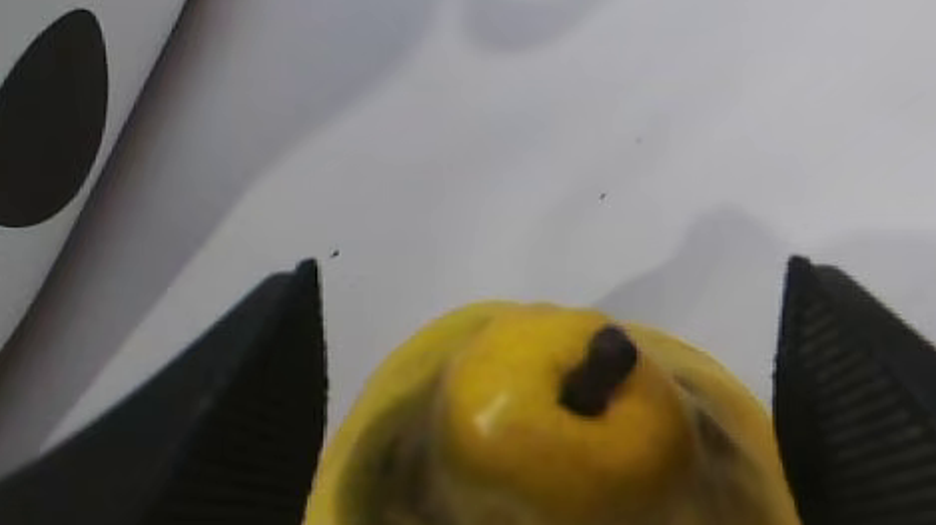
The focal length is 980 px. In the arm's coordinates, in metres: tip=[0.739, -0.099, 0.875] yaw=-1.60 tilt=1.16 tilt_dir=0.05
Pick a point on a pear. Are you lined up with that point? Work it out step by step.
Pear: pixel (561, 488)
Where the gripper would land if it went straight down: (618, 522)
Gap right in the image ≈ 0.005 m, after correcting for the viewing angle (in raw pixels, the point is left of the landing spot)
Gap up in the image ≈ -0.027 m, after correcting for the viewing angle (in raw pixels, the point is above the landing spot)
Image right, in the arm's axes = (cos(yaw), sin(yaw)) = (cos(-1.60), sin(-1.60)) = (-0.029, -1.000)
Image up, in the arm's axes = (-sin(yaw), cos(yaw)) = (1.000, -0.029)
Move = gap right × image right + gap up × image up = 0.005 × (-0.029, -1.000) + (-0.027) × (1.000, -0.029) = (-0.027, -0.004) m
Goal = tip + move = (0.739, -0.099) + (-0.027, -0.004) = (0.712, -0.103) m
Distance to move = √((-0.027)² + (-0.004)²) = 0.027 m
Lined up (within 0.02 m)? 0.027 ≥ 0.02, so no
